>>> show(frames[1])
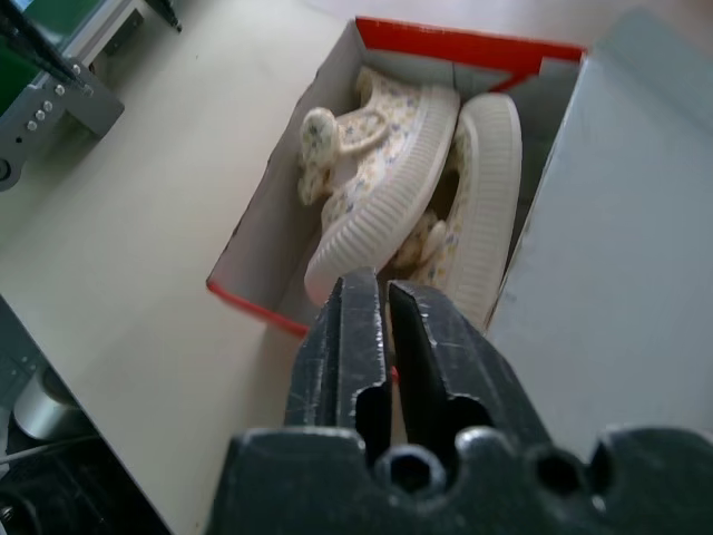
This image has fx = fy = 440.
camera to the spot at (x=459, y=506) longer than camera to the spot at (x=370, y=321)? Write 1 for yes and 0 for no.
0

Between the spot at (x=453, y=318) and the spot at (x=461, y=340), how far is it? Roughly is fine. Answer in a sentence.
It's about 6 millimeters.

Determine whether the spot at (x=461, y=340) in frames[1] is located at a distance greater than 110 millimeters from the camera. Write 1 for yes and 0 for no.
0

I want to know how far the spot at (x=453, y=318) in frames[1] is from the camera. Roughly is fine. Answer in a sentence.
I'd estimate 77 millimeters.

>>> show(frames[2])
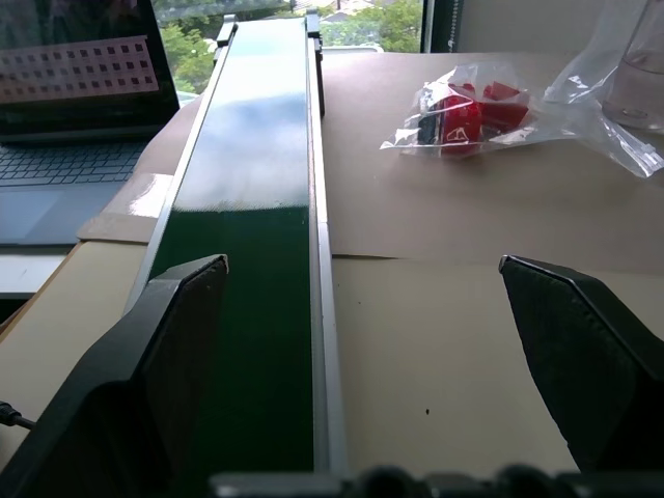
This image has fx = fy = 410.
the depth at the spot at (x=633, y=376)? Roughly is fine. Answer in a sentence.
It's roughly 60 millimeters from the lens.

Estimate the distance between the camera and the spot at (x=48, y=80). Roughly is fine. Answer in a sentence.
That's 554 millimeters.

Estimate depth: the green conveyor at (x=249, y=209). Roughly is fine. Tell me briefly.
Roughly 223 millimeters.

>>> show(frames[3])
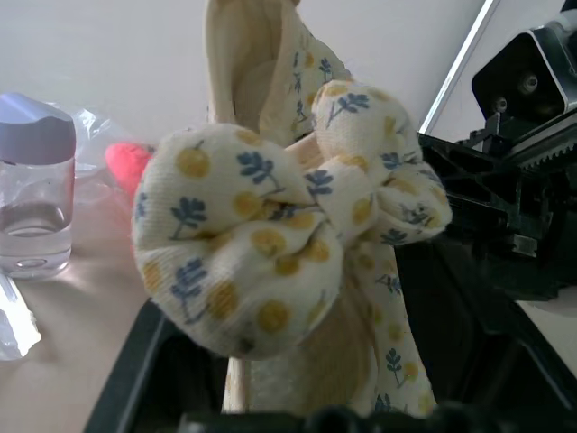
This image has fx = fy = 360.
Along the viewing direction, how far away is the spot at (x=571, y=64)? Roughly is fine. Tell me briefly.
125 millimeters, roughly.

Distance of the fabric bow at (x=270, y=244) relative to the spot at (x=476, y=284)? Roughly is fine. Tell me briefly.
Best guess: 44 millimeters.

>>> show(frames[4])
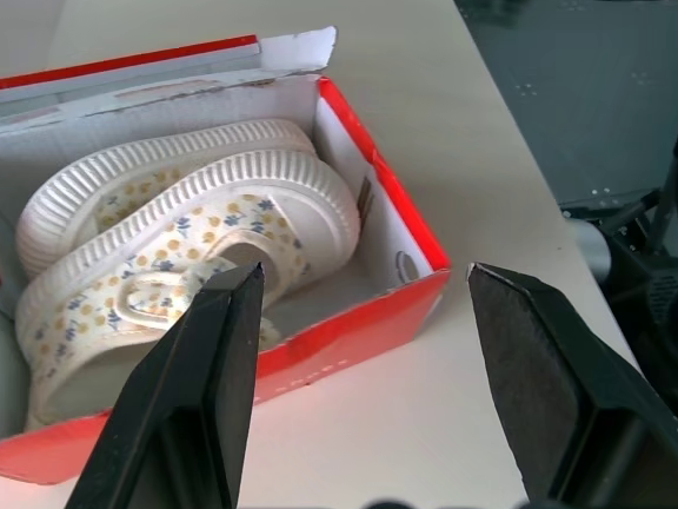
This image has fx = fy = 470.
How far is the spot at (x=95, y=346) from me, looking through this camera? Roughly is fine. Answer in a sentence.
It's roughly 161 millimeters from the lens.

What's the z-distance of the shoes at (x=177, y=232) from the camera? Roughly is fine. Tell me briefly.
Estimated at 178 millimeters.

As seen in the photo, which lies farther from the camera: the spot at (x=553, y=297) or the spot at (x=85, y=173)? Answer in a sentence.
The spot at (x=85, y=173) is further away.

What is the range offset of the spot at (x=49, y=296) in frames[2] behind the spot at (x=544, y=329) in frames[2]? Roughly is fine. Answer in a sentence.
The spot at (x=49, y=296) in frames[2] sits 180 millimeters further back.

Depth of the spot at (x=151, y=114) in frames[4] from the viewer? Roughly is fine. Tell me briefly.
About 213 millimeters from the camera.

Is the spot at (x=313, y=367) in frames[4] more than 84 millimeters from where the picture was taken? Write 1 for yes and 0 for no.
1

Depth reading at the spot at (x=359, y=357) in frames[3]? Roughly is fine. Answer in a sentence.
The spot at (x=359, y=357) in frames[3] sits about 90 millimeters away.

